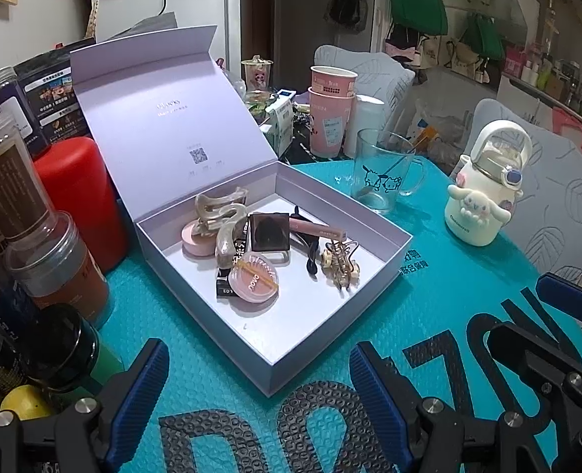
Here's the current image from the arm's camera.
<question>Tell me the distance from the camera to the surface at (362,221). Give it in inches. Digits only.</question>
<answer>14.6</answer>
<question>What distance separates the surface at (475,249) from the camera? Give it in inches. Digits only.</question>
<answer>16.3</answer>
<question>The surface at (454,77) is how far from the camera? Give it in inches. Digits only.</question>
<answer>75.4</answer>
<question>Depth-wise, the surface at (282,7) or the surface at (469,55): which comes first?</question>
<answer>surface at (469,55)</answer>
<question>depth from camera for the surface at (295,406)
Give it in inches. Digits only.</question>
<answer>9.0</answer>
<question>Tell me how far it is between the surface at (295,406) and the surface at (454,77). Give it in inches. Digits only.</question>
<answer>100.3</answer>
